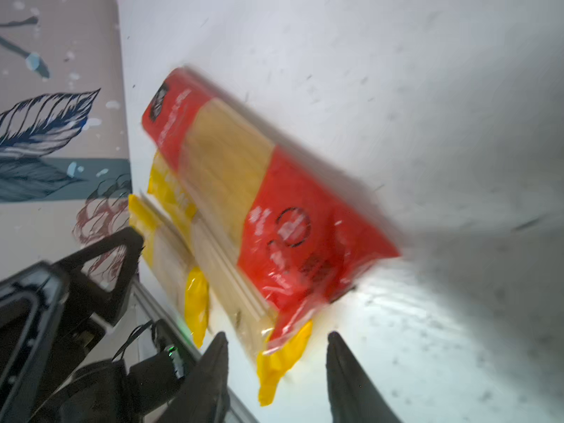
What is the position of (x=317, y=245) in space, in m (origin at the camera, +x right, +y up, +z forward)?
(0.018, -0.016, 0.124)

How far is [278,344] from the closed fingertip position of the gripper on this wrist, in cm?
4.3

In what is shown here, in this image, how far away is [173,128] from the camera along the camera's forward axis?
0.23m

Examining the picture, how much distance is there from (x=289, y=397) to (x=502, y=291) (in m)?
0.17

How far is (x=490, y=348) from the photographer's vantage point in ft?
0.33

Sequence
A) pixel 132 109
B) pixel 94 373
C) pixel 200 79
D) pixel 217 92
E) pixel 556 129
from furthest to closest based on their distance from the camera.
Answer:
pixel 132 109, pixel 94 373, pixel 200 79, pixel 217 92, pixel 556 129

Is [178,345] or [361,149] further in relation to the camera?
[178,345]

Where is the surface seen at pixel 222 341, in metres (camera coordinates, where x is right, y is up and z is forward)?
(-0.022, -0.045, 0.088)

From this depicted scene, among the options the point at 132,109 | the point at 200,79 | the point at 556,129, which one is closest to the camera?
the point at 556,129

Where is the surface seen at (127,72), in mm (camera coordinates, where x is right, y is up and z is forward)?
(-311, 262, 467)

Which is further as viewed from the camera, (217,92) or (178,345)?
(178,345)

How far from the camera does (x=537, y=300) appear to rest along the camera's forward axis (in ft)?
0.29

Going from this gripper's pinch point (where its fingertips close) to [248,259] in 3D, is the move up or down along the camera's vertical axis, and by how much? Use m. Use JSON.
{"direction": "up", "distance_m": 0.020}

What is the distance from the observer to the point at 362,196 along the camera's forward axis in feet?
0.44

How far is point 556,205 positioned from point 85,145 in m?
0.69

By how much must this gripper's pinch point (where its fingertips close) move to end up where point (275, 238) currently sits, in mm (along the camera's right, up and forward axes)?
(-1, 34, 43)

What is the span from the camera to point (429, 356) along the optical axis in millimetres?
117

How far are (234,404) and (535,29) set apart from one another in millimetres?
345

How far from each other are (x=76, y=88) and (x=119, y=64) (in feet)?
0.34

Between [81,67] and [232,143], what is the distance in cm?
55.3

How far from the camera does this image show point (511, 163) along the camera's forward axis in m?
0.09

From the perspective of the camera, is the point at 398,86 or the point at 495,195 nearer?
the point at 495,195

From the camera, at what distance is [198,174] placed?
195mm

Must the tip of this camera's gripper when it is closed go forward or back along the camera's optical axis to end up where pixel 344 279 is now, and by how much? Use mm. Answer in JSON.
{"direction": "forward", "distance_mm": 25}

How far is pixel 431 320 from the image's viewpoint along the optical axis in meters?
0.11

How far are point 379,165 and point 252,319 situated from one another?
12.7 centimetres

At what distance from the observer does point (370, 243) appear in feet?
0.39
